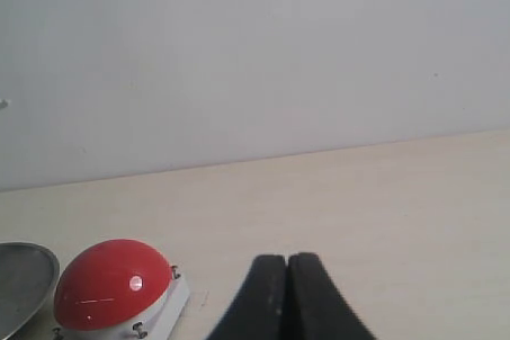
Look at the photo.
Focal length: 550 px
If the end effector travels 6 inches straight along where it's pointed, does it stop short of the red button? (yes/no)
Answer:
yes
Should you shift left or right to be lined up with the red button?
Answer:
left
